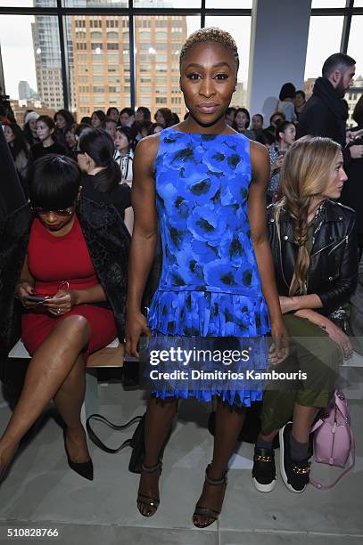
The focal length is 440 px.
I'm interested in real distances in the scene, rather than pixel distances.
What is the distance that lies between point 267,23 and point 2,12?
5039 millimetres

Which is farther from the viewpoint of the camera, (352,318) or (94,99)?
(94,99)

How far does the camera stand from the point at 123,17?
862 cm

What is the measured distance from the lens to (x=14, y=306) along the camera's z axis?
184 cm

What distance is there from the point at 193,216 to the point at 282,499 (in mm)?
1182

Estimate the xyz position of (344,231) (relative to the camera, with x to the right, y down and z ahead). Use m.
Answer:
(0.66, -0.17, 1.77)

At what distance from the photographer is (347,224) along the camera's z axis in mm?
1777

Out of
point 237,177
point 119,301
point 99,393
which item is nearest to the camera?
point 237,177

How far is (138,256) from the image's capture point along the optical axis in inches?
56.6

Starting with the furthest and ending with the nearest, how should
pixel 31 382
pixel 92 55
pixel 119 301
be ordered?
pixel 92 55
pixel 119 301
pixel 31 382

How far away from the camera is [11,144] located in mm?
4250

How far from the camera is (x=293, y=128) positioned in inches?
154

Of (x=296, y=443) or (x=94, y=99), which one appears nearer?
(x=296, y=443)

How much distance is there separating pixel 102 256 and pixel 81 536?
1013 mm

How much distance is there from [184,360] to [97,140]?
1685 millimetres

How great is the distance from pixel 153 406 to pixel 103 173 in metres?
1.59

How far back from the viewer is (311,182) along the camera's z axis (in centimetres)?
175

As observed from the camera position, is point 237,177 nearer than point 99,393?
Yes

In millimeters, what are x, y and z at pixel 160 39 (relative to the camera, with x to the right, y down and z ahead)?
(-421, -4589, 8680)

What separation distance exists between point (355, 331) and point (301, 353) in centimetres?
49

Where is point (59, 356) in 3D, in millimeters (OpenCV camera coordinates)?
(-428, 296, 1547)

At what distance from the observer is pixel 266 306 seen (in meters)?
1.45

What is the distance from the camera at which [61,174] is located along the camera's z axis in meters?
1.63
